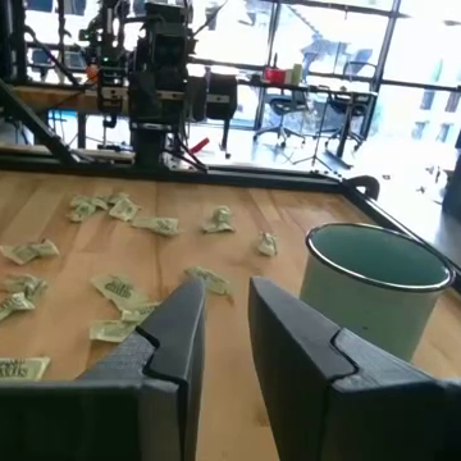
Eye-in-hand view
1. If the robot turns its camera a little to the left, does the teal cup move toward the middle of the view?
No
2. Measuring the gap starting at the gripper and ending at the teal cup, which direction would the ruler point, from the camera's view, right or left?
Right
